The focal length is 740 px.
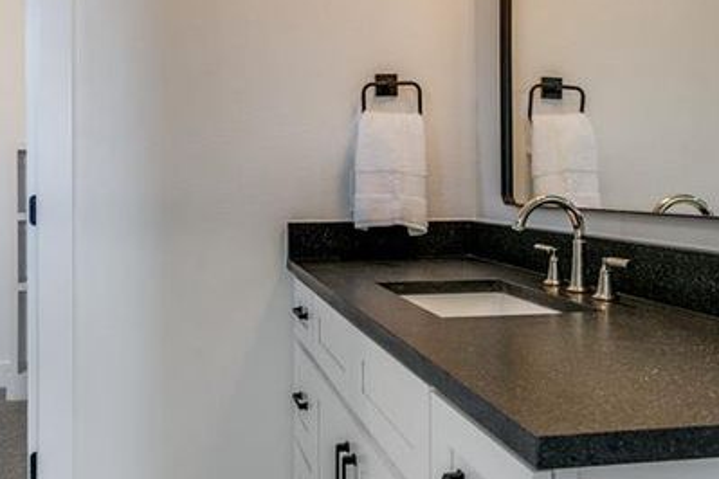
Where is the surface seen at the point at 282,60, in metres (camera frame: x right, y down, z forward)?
(-0.21, -0.48, 1.92)

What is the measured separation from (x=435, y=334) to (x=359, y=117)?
1.02 metres

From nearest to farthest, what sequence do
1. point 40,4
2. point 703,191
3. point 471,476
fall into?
point 471,476 < point 703,191 < point 40,4

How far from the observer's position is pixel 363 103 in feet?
6.50

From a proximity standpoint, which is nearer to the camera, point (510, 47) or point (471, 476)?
point (471, 476)

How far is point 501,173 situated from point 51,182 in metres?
1.14

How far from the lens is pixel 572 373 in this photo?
34.3 inches

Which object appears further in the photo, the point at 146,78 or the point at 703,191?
the point at 146,78

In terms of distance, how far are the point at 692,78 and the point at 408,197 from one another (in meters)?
0.78

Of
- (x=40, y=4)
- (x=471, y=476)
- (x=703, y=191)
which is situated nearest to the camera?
(x=471, y=476)

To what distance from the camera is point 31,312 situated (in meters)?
1.85

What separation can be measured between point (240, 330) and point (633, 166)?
1.05 m

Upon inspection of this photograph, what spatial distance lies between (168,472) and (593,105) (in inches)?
54.3

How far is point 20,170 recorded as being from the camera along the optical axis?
3.42m

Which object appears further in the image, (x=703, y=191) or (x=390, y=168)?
(x=390, y=168)

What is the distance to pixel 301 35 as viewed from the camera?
1.93m

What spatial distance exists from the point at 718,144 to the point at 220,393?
132 centimetres

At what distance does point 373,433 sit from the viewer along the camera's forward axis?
1220 millimetres

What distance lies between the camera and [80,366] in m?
1.86

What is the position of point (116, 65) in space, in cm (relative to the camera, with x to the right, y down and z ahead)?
(-61, -44, 181)

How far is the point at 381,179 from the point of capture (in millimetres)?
1895

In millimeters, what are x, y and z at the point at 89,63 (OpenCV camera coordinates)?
(-677, -441, 1797)

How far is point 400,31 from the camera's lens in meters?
2.00
